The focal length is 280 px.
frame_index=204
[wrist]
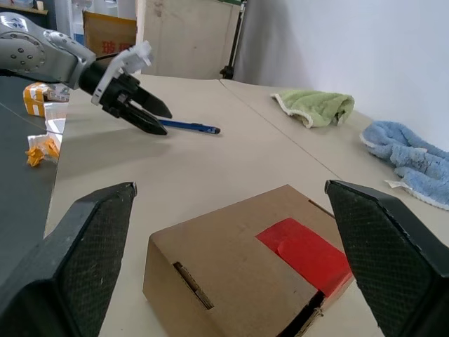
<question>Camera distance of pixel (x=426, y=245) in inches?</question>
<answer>2.4 in</answer>
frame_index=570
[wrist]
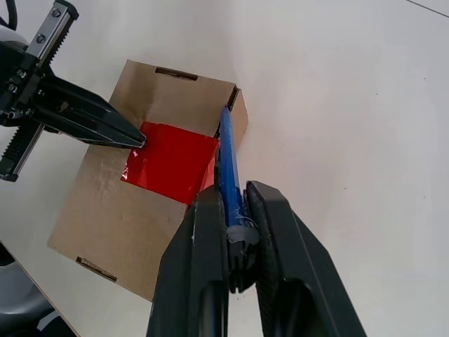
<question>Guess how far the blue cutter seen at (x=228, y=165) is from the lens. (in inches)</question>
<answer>3.9 in</answer>
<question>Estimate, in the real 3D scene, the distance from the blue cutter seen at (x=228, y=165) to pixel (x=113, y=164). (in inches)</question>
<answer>4.2 in</answer>
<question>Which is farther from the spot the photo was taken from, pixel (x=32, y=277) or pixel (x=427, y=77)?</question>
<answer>pixel (x=32, y=277)</answer>
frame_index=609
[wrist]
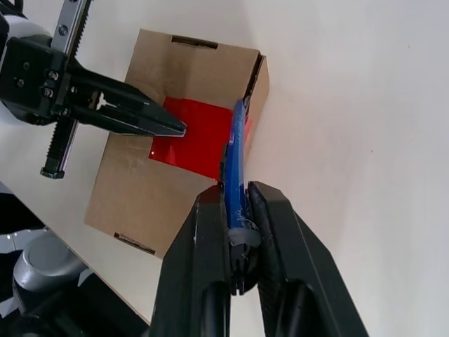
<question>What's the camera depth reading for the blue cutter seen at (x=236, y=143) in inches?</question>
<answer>4.0 in</answer>
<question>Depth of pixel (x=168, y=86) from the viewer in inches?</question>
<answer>7.2 in</answer>
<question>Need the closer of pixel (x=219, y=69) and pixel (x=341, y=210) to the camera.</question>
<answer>pixel (x=219, y=69)</answer>
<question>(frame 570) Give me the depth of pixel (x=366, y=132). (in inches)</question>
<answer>8.8 in</answer>
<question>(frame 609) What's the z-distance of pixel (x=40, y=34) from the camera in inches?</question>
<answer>6.7 in</answer>
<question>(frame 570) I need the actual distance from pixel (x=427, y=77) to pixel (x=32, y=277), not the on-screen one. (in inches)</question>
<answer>15.5 in</answer>
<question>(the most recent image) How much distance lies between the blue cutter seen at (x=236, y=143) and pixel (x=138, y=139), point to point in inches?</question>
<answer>4.1 in</answer>
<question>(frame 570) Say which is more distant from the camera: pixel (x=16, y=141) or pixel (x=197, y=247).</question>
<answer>pixel (x=16, y=141)</answer>
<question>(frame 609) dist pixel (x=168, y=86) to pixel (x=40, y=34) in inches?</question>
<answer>3.3 in</answer>
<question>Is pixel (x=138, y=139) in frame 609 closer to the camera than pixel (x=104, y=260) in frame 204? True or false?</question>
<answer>false</answer>
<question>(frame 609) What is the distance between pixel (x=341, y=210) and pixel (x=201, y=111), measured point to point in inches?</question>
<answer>5.4 in</answer>
